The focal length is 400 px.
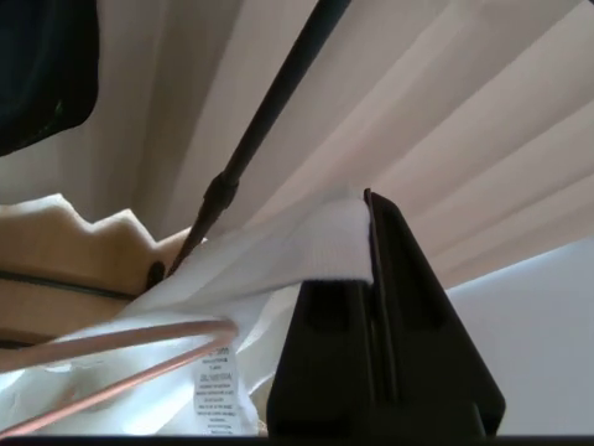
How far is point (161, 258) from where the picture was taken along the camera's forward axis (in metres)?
1.312

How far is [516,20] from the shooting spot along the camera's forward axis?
0.545m

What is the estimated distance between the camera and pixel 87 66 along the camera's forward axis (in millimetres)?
595

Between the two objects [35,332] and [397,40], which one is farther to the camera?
[35,332]

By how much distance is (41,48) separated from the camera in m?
0.498

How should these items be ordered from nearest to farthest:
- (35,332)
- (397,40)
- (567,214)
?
1. (397,40)
2. (567,214)
3. (35,332)

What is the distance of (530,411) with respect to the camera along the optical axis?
1.034 meters

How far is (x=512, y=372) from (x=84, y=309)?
1.230 metres

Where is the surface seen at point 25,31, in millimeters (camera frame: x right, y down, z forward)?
(-301, -213, 470)

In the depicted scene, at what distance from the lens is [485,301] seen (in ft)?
4.142

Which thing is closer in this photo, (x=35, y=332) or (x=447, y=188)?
(x=447, y=188)

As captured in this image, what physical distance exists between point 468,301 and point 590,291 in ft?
1.395

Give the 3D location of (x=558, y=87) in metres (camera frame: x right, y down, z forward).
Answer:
(0.430, -0.223, 0.624)

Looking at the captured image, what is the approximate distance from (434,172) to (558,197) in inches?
11.36

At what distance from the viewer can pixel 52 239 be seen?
120.6 cm

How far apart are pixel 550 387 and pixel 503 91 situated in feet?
2.643

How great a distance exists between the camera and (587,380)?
914 millimetres

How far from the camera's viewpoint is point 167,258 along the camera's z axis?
4.316 feet

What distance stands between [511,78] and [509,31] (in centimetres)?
8.9

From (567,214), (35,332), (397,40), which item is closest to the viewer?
(397,40)

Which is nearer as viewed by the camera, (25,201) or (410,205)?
(410,205)

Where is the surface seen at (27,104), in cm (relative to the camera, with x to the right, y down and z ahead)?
(-33.5, -14.8, 52.9)

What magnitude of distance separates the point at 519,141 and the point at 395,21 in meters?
0.355
